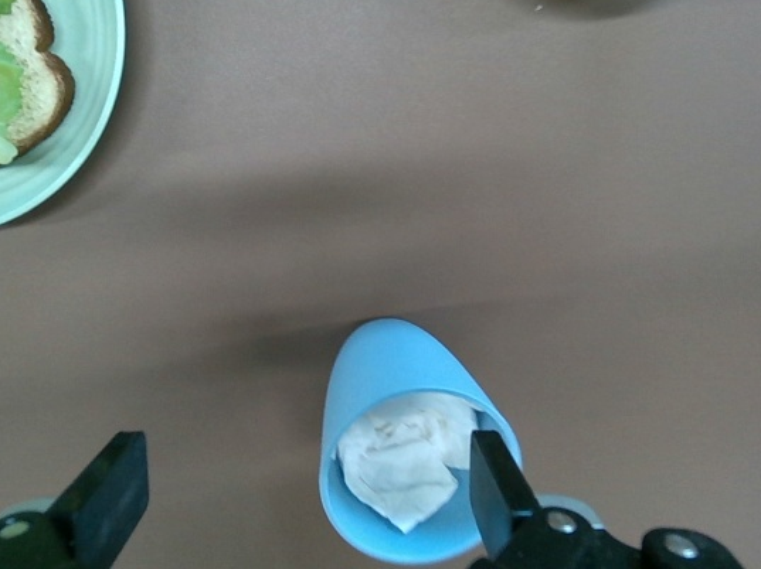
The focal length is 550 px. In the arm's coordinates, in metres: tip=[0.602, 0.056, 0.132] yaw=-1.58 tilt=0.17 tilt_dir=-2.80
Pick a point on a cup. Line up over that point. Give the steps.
Cup: pixel (389, 360)
Going straight down, the gripper lands at: (310, 289)
Offset right in the image ≈ 0.034 m
Offset up in the image ≈ -0.012 m
Image right, in the arm's axes = (cos(yaw), sin(yaw)) = (cos(-1.58), sin(-1.58)) = (-0.009, -1.000)
Image up, in the arm's axes = (-sin(yaw), cos(yaw)) = (1.000, -0.009)
Move = offset right × image right + offset up × image up = 0.034 × (-0.009, -1.000) + (-0.012) × (1.000, -0.009) = (-0.012, -0.034) m
Goal = tip + move = (0.602, 0.056) + (-0.012, -0.034) = (0.590, 0.022) m
Length of the move = √((-0.012)² + (-0.034)²) = 0.036 m
Lined up before the move (within 0.02 m)? 0.036 ≥ 0.02, so no
